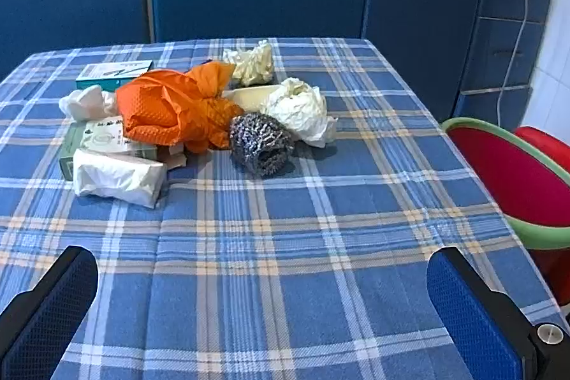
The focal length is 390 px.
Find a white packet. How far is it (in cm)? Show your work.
Pixel: (131, 178)
Opposite edges: (114, 197), (121, 155)
Span in the image = sqrt((121 - 114)^2 + (197 - 155)^2) = 43 px
Physical span ≈ 3.2 cm
Depth = focal length * physical span / span in the image = 390 * 3.2 / 43 = 29.0 cm
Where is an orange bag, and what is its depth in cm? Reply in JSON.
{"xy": [166, 106], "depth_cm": 29.6}
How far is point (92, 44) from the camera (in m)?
0.701
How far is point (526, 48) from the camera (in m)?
1.092
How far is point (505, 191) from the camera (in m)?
0.533
